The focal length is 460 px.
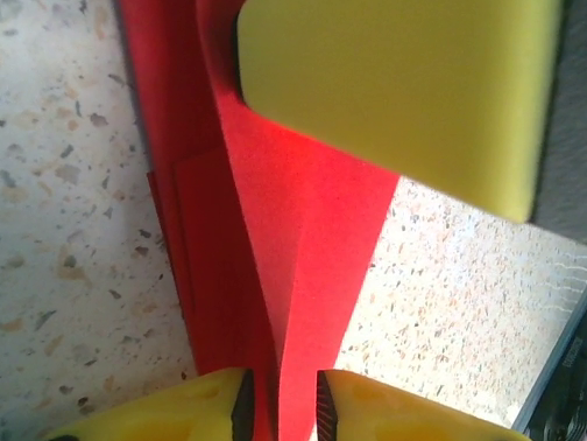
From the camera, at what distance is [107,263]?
3.03 inches

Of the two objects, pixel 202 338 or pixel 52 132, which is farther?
pixel 202 338

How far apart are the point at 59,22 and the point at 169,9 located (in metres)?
0.018

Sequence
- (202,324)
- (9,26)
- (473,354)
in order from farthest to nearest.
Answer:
(473,354), (202,324), (9,26)

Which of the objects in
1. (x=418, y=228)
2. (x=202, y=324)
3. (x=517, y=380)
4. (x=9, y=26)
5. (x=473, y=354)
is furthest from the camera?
(x=517, y=380)

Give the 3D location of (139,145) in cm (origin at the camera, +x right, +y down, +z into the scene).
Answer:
(-2.7, -1.3, 7.9)

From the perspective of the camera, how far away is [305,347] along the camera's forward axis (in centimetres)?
12.1

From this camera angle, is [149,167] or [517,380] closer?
[149,167]

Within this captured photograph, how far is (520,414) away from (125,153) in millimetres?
326

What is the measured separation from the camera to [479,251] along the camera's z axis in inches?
8.31

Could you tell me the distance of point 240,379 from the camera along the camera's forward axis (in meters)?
0.081

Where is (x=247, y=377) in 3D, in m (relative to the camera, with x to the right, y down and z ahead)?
(-0.009, 0.030, 0.086)

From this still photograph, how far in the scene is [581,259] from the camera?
1.324ft

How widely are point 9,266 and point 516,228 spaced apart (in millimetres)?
246

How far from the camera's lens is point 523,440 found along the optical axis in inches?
2.54

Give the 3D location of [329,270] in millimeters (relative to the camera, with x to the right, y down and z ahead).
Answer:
(10, 13, 123)

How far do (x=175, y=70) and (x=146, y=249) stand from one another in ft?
0.106

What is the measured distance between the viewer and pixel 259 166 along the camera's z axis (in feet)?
0.296

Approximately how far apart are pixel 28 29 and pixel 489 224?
0.669 feet

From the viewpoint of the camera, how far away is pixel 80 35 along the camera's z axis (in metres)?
0.069

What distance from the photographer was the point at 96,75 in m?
0.072

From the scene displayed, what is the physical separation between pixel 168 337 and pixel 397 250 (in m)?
0.089
